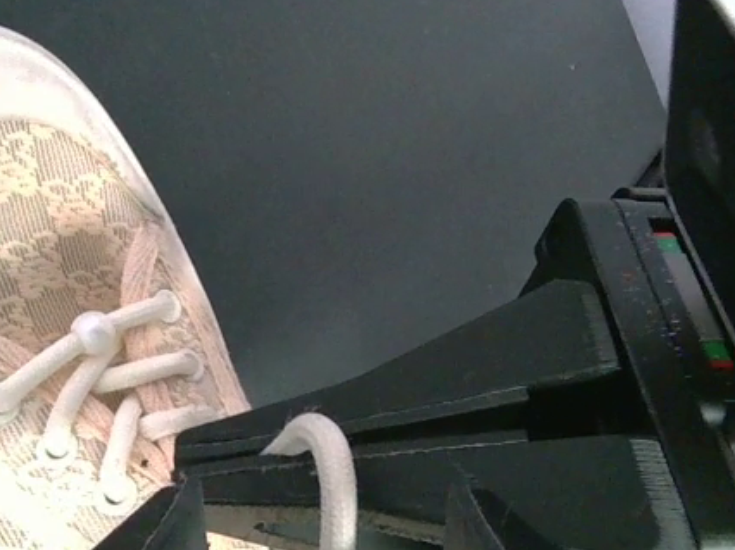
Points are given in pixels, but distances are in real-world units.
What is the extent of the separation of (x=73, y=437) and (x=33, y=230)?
0.170ft

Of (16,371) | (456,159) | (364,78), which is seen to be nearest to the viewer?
(16,371)

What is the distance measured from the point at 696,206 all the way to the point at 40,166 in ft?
0.447

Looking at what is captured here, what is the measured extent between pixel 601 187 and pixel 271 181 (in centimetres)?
26.8

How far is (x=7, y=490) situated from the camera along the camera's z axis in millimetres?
135

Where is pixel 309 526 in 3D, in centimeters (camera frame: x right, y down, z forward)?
(-1.0, 4.1, 11.0)

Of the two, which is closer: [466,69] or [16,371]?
[16,371]

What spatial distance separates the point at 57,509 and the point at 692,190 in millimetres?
134

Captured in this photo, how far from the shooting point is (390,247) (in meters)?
0.301

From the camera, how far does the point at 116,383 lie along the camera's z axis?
0.491ft

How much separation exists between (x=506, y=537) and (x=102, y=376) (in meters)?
0.106

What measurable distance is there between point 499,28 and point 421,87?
0.089 m

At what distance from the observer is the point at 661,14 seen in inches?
21.62

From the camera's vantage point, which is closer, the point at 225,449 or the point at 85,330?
the point at 225,449

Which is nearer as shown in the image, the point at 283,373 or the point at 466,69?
the point at 283,373

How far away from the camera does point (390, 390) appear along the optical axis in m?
0.117

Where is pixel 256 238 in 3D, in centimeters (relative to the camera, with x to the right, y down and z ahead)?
(-4.2, -1.3, 25.1)

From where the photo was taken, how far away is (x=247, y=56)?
0.855 ft

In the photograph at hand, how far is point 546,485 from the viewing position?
103 millimetres

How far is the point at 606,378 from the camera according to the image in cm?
11.5

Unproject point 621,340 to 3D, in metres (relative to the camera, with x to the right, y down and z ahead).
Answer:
(0.041, 0.011, 0.113)

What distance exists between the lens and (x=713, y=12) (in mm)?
83

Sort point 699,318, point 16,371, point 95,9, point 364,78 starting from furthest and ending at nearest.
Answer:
point 364,78 > point 95,9 > point 16,371 > point 699,318
